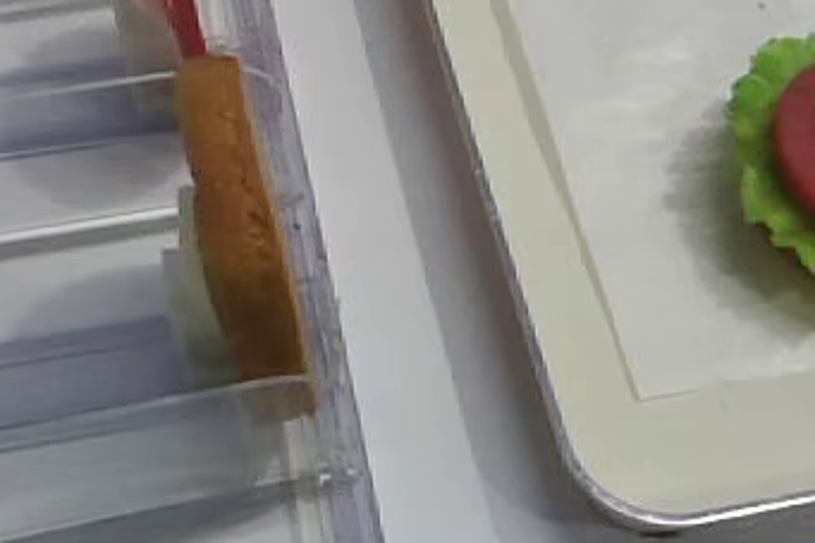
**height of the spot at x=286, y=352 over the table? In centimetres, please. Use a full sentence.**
Measured up from the table, the spot at x=286, y=352 is at 6.3 centimetres.

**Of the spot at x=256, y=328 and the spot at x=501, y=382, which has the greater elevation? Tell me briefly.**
The one that's higher is the spot at x=256, y=328.

